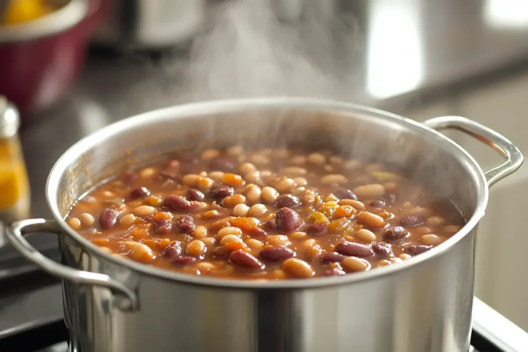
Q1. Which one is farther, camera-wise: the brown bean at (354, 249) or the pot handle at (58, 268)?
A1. The brown bean

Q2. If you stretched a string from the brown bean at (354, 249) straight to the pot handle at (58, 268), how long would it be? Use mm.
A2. 147 mm

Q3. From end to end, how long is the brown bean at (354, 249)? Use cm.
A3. 1.9 cm

